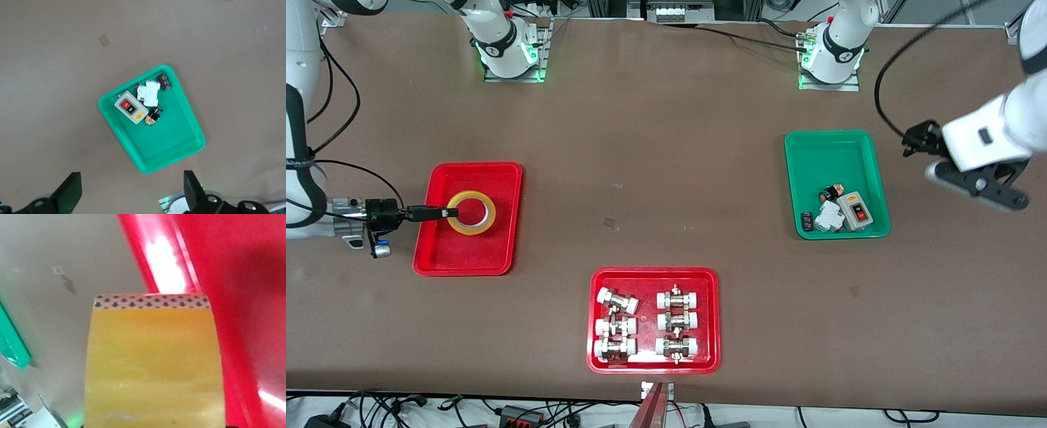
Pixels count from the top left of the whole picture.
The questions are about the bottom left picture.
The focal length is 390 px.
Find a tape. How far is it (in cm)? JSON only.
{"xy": [154, 396], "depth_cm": 13.4}
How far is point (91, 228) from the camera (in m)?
0.373
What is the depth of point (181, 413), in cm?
13.3
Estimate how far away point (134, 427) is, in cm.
13.1
